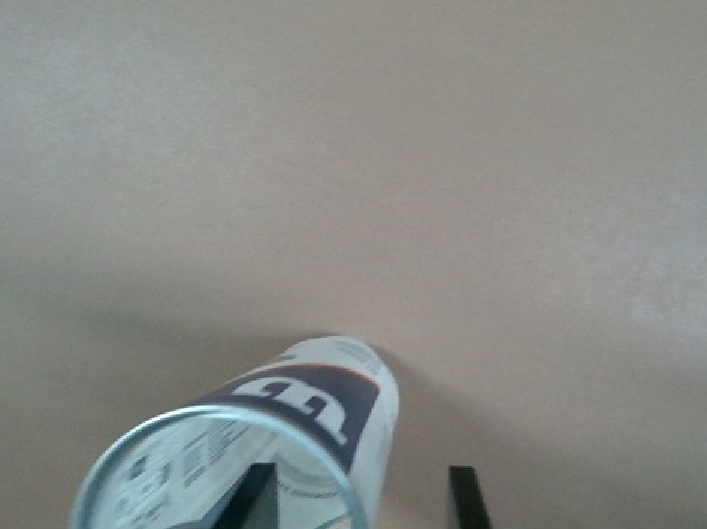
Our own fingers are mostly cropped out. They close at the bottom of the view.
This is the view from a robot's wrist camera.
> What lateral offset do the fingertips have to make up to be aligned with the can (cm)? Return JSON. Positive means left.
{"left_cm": 1.5}
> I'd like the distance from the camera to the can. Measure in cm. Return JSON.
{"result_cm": 17.9}
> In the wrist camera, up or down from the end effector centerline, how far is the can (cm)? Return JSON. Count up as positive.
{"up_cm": 2.6}
